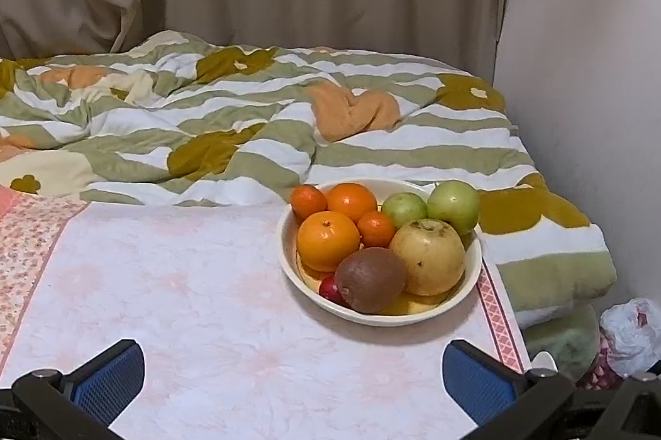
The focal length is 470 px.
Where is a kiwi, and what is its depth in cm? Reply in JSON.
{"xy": [370, 279], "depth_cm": 37.5}
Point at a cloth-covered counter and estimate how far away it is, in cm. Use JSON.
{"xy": [220, 325], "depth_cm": 41.2}
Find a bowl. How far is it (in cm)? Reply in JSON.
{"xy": [470, 280], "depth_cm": 40.3}
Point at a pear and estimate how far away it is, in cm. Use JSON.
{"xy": [427, 249], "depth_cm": 39.6}
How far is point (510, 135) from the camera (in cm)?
97.4
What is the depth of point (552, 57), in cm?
101.0
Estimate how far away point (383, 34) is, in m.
1.475
